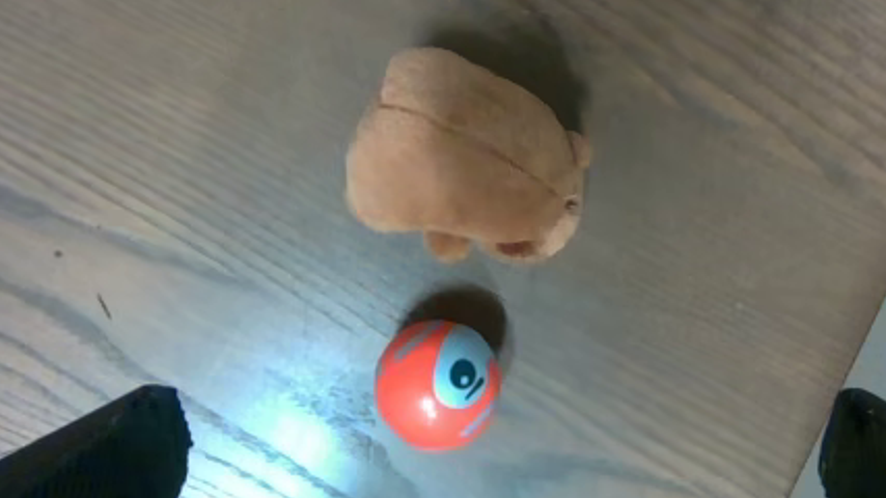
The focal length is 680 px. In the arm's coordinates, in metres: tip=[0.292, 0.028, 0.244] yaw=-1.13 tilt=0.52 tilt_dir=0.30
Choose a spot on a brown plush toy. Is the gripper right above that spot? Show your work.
Brown plush toy: at (469, 162)
Going straight down, the gripper lands at: (451, 282)
Offset right in the image ≈ 0.004 m
Offset up in the image ≈ 0.053 m
Image right, in the arm's axes = (cos(yaw), sin(yaw)) = (cos(-1.13), sin(-1.13)) = (0.427, -0.904)
Image up, in the arm's axes = (-sin(yaw), cos(yaw)) = (0.904, 0.427)
Move = offset right × image right + offset up × image up = 0.004 × (0.427, -0.904) + 0.053 × (0.904, 0.427) = (0.050, 0.019) m
Goal = tip + move = (0.292, 0.028) + (0.050, 0.019) = (0.342, 0.047) m
Distance to move = √(0.050² + 0.019²) = 0.053 m
Lined up (within 0.02 m)? 0.053 ≥ 0.02, so no
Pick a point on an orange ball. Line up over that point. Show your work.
Orange ball: at (436, 374)
Going straight down, the gripper lands at: (451, 282)
Offset right in the image ≈ -0.007 m
Offset up in the image ≈ -0.035 m
Image right, in the arm's axes = (cos(yaw), sin(yaw)) = (cos(-1.13), sin(-1.13)) = (0.427, -0.904)
Image up, in the arm's axes = (-sin(yaw), cos(yaw)) = (0.904, 0.427)
Move = offset right × image right + offset up × image up = -0.007 × (0.427, -0.904) + (-0.035) × (0.904, 0.427) = (-0.035, -0.009) m
Goal = tip + move = (0.292, 0.028) + (-0.035, -0.009) = (0.257, 0.019) m
Distance to move = √((-0.035)² + (-0.009)²) = 0.036 m
Already lined up (within 0.02 m)? 0.036 ≥ 0.02, so no
